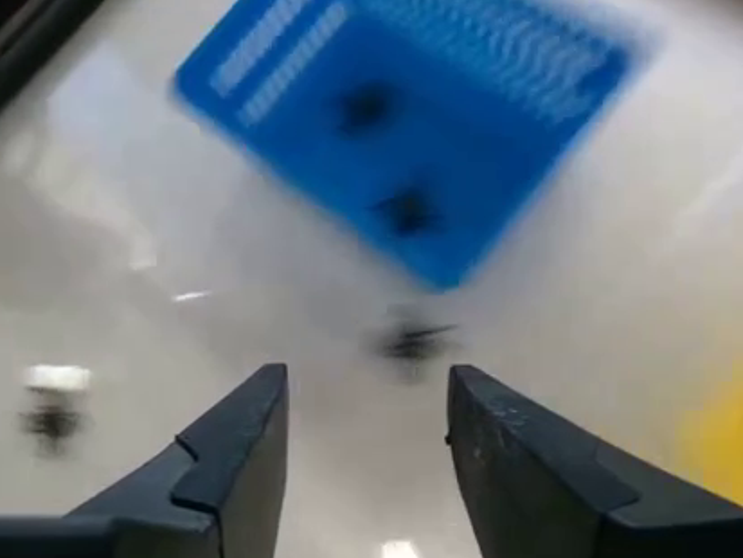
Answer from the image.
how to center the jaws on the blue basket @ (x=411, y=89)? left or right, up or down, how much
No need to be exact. The sideways and vertical offset from the gripper's axis to the blue basket is 1 inch right and 2 inches up.
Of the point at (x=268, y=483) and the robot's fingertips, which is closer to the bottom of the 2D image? The point at (x=268, y=483) is closer to the bottom edge than the robot's fingertips.
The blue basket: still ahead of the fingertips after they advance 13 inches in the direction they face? no
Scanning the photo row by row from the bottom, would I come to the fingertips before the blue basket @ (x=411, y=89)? Yes.
